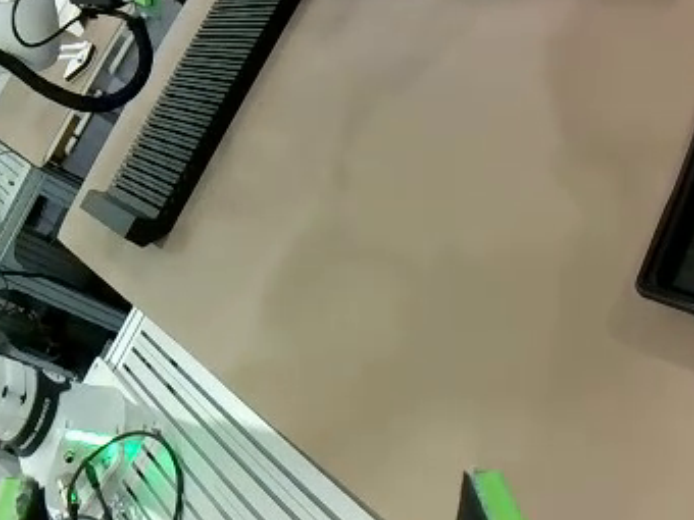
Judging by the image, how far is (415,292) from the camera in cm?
55.8

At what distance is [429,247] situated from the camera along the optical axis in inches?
22.31

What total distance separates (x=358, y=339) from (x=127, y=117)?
0.651 metres

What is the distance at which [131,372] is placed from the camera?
41.75 inches

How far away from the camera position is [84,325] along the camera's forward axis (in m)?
2.510

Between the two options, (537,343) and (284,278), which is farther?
(284,278)

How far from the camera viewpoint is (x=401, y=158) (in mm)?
631

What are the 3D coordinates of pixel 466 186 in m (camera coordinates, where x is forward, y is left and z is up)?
(0.567, -0.094, 0.057)

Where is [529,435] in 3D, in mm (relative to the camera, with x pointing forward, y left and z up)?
(444, -117, -108)

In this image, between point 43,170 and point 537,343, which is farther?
point 43,170

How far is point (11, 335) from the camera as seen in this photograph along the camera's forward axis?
235.1 cm

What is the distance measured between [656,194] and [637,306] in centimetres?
7.6

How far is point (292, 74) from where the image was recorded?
804mm

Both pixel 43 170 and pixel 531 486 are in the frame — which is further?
pixel 43 170

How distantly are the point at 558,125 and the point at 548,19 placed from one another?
11.1 cm

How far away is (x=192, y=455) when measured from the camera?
2.913ft

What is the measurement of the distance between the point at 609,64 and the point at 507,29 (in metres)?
0.115

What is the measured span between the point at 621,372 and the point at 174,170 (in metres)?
0.594

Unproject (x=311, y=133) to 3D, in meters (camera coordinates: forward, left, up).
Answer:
(0.733, 0.034, 0.128)

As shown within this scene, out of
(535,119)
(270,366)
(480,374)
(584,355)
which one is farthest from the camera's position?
(270,366)

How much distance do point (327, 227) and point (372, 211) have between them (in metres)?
0.050

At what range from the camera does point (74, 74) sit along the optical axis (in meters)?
1.873

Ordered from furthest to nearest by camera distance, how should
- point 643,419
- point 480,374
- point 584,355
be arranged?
1. point 480,374
2. point 584,355
3. point 643,419
